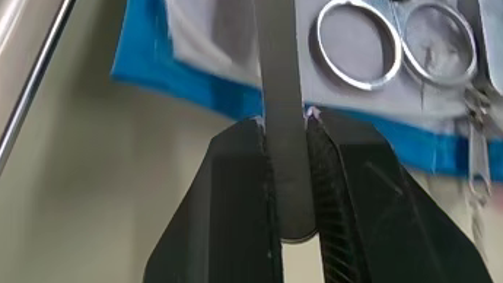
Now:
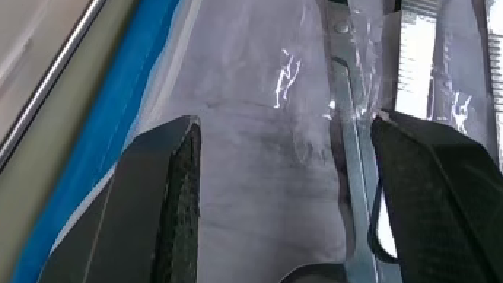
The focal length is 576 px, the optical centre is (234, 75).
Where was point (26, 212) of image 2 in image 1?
out of view
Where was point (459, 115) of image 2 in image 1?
out of view
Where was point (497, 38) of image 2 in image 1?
out of view
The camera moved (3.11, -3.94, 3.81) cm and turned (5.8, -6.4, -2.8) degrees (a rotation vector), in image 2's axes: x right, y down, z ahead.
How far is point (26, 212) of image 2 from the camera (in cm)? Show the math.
Same point in image 1: out of view, so can't triangulate
Depth ≈ 13.5 cm
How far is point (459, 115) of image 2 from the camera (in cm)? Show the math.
Same point in image 1: out of view, so can't triangulate
Depth ≈ 13.3 cm
